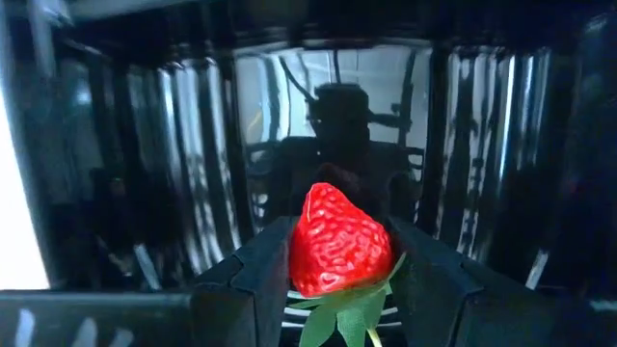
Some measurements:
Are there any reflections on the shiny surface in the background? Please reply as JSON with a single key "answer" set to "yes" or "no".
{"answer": "yes"}

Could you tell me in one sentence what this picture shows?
A red strawberry with green leaves sits between dark gripper fingers, in front of a shiny black ribbed surface.

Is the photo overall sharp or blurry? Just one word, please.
Blurry

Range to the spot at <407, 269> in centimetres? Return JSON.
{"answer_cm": 8.4}

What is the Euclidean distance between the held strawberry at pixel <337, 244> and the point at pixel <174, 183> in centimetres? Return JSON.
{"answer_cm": 6.4}

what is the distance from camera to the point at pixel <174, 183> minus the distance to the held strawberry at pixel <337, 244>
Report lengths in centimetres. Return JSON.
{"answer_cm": 2.4}

